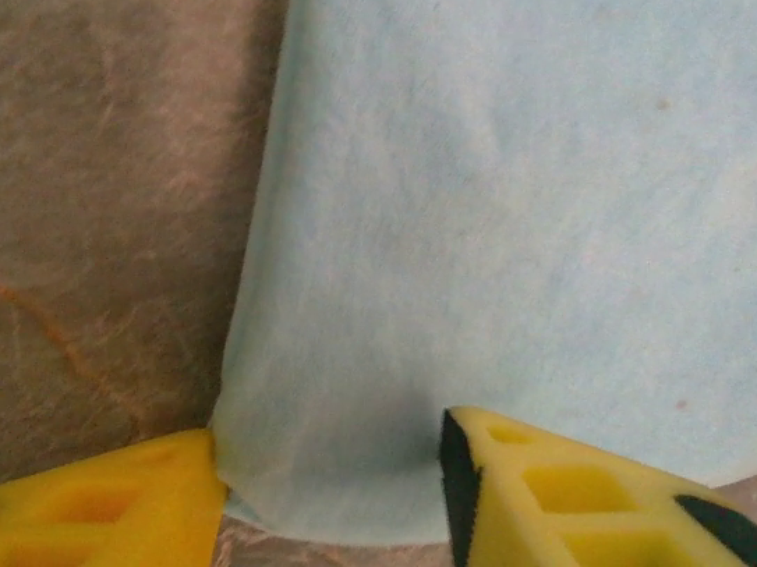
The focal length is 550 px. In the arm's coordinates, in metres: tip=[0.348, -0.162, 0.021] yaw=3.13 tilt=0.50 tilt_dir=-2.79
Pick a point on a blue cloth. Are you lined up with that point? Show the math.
Blue cloth: pixel (516, 212)
Spot straight below the gripper: (316, 421)
Gap right in the image ≈ 0.046 m
Gap up in the image ≈ 0.033 m
Image right, in the arm's axes = (cos(yaw), sin(yaw)) = (cos(3.13), sin(3.13)) = (-1.000, 0.012)
Image up, in the arm's axes = (-sin(yaw), cos(yaw)) = (-0.012, -1.000)
Move = gap right * image right + gap up * image up = 0.046 * (-1.000, 0.012) + 0.033 * (-0.012, -1.000) = (-0.046, -0.032) m
New position = tip + move = (0.348, -0.162) + (-0.046, -0.032) = (0.302, -0.194) m
Distance to move = sqrt((-0.046)^2 + (-0.032)^2) = 0.056 m
Lined up (within 0.02 m)? 0.056 >= 0.02, so no
